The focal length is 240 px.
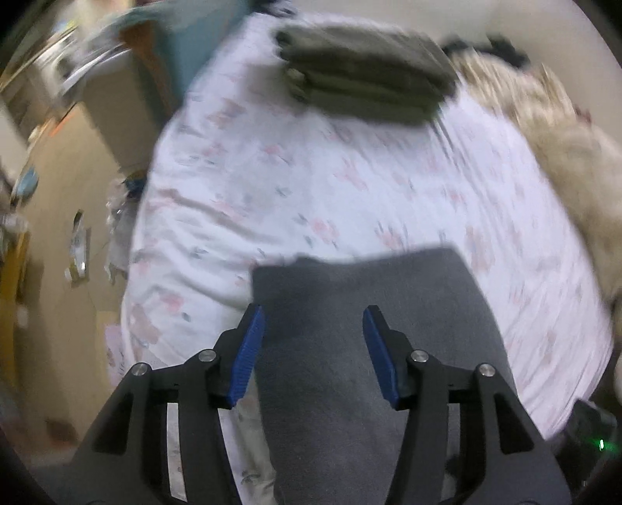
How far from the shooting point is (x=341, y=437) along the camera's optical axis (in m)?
0.139

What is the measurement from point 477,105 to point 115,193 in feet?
4.146

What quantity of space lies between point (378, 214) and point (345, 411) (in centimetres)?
22.1

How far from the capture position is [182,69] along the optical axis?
0.259 m

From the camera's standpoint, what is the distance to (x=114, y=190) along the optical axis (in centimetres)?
64.8

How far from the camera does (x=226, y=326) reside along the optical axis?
20.1 centimetres

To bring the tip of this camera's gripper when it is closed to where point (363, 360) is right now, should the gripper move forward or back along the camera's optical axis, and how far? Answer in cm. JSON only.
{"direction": "forward", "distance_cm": 4.2}

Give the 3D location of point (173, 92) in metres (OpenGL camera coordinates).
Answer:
(-0.216, 0.245, -0.267)

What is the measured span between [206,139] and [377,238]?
270 millimetres

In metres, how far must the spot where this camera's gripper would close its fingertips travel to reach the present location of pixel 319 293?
0.072

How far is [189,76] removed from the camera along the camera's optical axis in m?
0.295

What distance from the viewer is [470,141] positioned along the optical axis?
1.280 ft

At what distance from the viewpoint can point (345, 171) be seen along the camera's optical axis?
306mm

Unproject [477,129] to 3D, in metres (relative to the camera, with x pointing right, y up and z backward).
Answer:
(0.395, 0.286, -0.416)

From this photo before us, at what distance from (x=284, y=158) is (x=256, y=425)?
30.8 cm

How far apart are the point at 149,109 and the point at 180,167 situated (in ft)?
0.573

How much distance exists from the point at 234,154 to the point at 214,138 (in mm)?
48

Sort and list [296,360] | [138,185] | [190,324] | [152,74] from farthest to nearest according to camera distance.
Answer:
[138,185] > [152,74] > [190,324] > [296,360]

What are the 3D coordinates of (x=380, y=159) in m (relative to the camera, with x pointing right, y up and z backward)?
(0.102, 0.136, -0.330)

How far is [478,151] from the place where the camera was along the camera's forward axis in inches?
14.99

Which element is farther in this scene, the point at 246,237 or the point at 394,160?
the point at 394,160

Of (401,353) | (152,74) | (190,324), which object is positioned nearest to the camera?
(401,353)

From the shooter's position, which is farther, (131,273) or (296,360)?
(131,273)

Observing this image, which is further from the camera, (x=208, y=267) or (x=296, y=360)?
(x=208, y=267)

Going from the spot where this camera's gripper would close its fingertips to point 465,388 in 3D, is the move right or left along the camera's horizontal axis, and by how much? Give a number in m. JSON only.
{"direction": "right", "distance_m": 0.054}

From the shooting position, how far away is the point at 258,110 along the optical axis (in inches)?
12.93

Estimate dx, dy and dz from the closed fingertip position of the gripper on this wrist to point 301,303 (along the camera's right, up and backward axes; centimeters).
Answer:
(-0.8, -1.0, -6.5)
